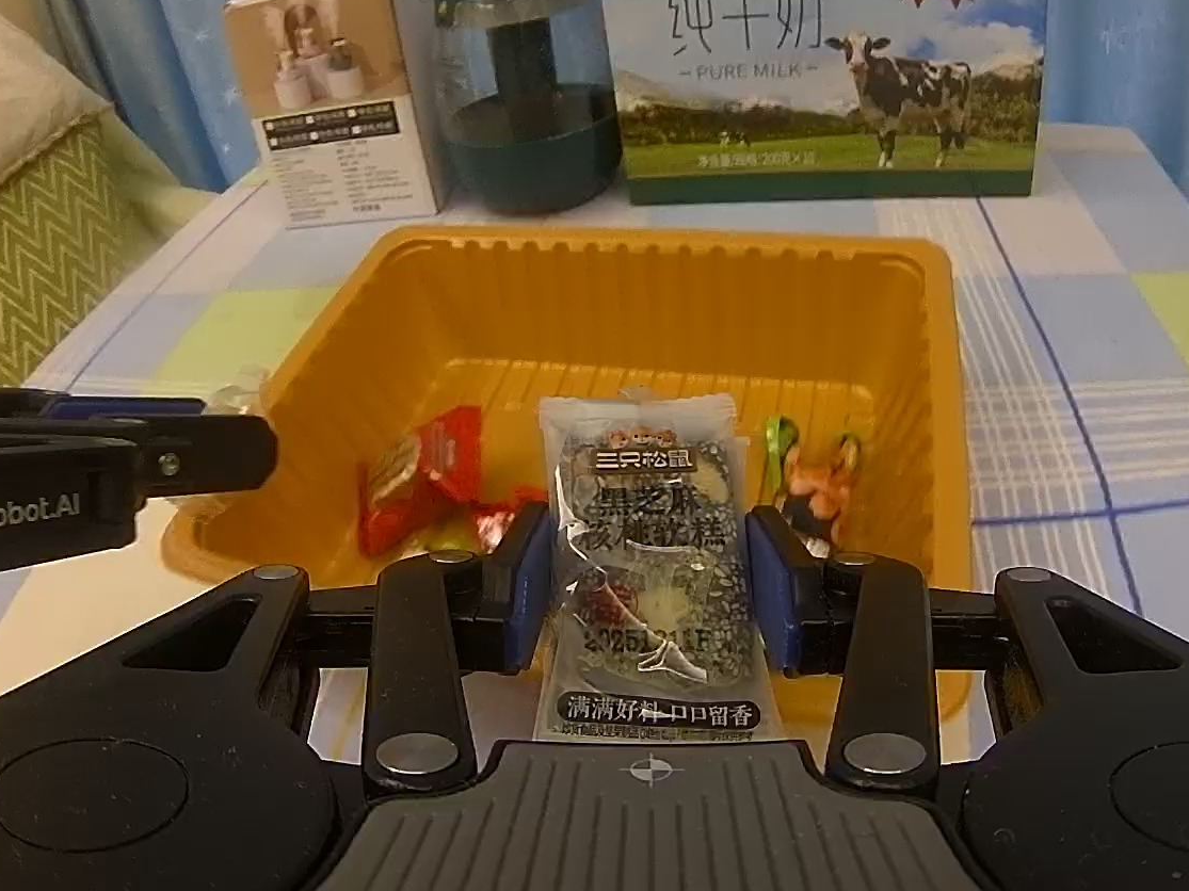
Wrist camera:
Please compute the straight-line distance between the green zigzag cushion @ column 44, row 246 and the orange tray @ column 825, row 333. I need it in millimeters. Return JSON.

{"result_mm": 1144}

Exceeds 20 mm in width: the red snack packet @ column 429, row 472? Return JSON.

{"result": true}

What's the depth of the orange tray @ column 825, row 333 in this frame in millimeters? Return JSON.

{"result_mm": 350}

